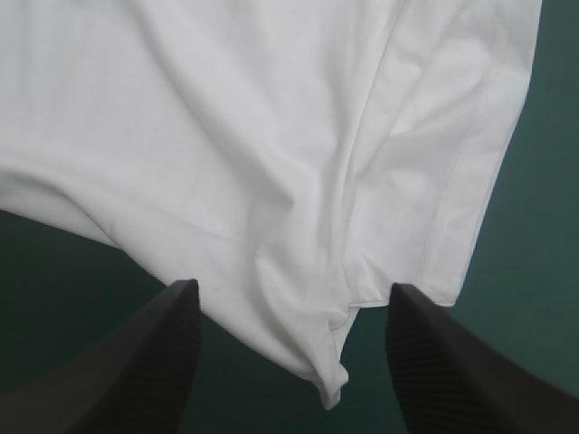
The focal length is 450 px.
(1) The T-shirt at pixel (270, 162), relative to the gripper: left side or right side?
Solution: left
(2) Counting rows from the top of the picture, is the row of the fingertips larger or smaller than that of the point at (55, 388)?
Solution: smaller
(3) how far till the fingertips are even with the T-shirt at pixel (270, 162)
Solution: 14.7 cm
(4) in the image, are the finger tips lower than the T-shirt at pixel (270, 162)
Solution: yes
